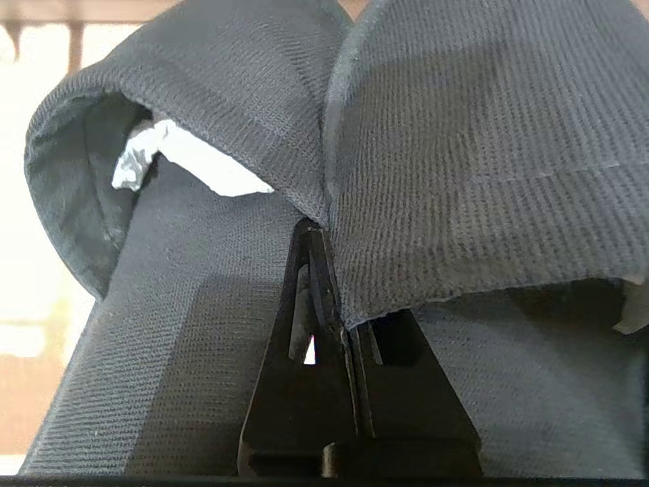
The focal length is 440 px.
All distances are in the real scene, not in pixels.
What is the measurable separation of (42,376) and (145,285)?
1.181 feet

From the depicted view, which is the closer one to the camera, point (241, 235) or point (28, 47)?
point (241, 235)

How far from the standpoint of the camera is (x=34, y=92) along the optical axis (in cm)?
36.9

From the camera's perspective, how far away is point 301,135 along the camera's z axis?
0.407 feet

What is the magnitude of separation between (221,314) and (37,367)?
1.246ft

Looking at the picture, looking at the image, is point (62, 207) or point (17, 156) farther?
point (17, 156)

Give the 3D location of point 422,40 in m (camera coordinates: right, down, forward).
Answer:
(0.029, -0.061, 0.132)

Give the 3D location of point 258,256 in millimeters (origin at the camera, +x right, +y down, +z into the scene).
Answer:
(-19, 4, 124)

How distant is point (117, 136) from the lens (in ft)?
0.454

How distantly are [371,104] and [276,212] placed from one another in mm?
42

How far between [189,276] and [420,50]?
0.094 meters

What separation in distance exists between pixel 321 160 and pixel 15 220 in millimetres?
377

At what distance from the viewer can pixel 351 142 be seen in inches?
4.82

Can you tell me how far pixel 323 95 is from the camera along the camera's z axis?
0.446 ft

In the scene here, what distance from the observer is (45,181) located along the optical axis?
0.397 ft

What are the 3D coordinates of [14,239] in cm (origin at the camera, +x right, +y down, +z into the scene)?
(-28.3, -0.3, 37.7)

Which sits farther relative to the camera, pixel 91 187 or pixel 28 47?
pixel 28 47

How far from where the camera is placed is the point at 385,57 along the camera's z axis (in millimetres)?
134

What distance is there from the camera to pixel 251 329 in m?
0.112

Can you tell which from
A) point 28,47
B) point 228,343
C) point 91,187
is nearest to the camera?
point 228,343

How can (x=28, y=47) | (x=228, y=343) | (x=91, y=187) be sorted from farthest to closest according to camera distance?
1. (x=28, y=47)
2. (x=91, y=187)
3. (x=228, y=343)

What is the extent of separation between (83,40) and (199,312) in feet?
1.220

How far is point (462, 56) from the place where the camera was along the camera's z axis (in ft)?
0.401
